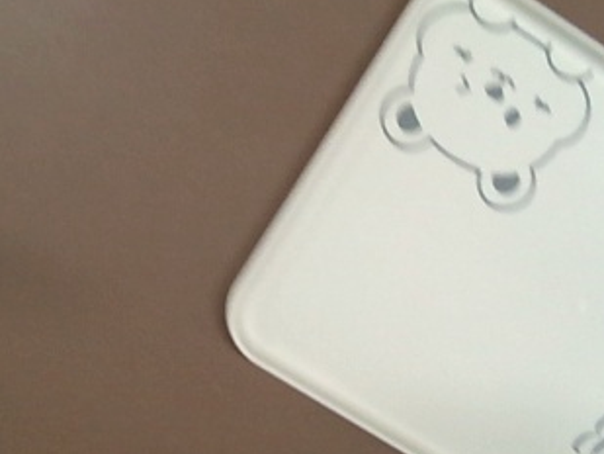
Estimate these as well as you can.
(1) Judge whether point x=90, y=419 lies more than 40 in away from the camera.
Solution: no
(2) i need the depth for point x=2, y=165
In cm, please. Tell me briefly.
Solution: Point x=2, y=165 is at a depth of 44.2 cm.
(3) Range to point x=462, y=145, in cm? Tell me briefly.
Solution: Point x=462, y=145 has a depth from the camera of 45.6 cm.
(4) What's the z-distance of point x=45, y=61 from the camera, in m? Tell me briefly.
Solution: Point x=45, y=61 has a depth from the camera of 0.441 m.
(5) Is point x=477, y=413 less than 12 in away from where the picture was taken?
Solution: no
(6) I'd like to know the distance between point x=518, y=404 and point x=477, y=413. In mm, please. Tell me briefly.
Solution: The distance separating point x=518, y=404 and point x=477, y=413 is roughly 26 mm.
